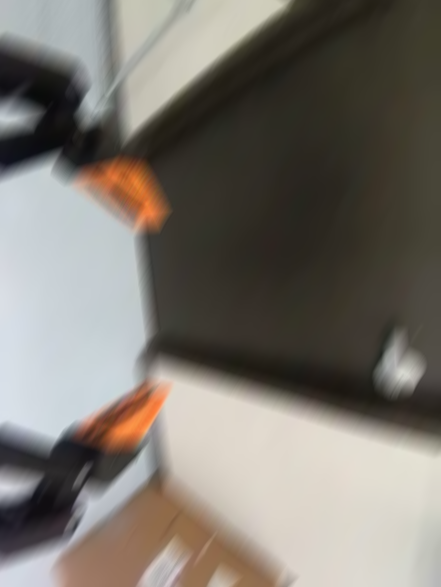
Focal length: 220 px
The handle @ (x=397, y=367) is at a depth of 46 centimetres.
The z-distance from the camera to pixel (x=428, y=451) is 49 centimetres.
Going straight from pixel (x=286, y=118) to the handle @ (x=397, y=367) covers 70 centimetres.
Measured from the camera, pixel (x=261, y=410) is 75 centimetres away.
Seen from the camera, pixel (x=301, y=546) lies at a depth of 73 centimetres.
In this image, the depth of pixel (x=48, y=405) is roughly 79 centimetres.
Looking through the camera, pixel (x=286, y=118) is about 61 centimetres away.
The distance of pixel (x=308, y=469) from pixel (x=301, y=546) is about 33 centimetres.
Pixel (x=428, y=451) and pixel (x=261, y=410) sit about 43 centimetres from each other.
